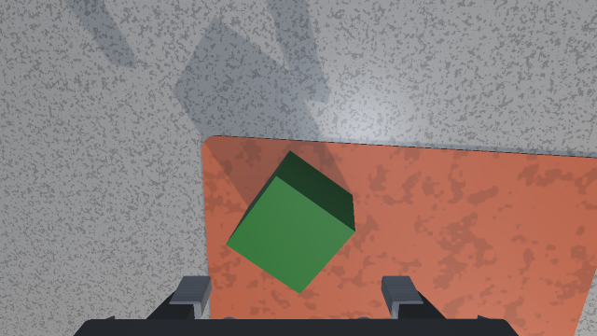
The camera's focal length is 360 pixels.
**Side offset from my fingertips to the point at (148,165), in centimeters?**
7.9 centimeters left

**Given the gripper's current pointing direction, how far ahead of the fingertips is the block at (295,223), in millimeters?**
10 millimeters

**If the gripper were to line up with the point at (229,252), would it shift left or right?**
left

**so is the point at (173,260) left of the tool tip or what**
yes

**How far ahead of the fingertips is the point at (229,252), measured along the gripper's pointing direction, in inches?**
2.2 inches

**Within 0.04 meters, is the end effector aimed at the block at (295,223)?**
yes

